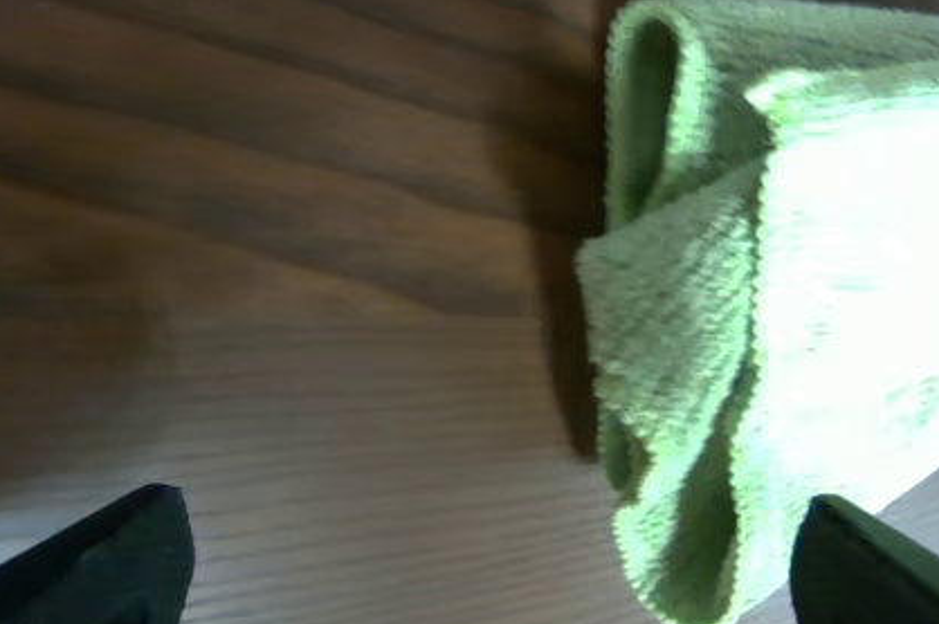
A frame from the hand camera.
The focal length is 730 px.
**Question:** Along the gripper's pointing direction, how far is the fingertip plane from the cloth at column 818, row 268, in inches? Just the number.
**Answer:** 1.8

**Question:** Relative to my fingertips, how far to the side is the cloth at column 818, row 268, in inches?
**Answer:** right 2.4

**Question:** in the cam frame, jaws up or down toward the cloth at column 818, row 268
**Answer:** up

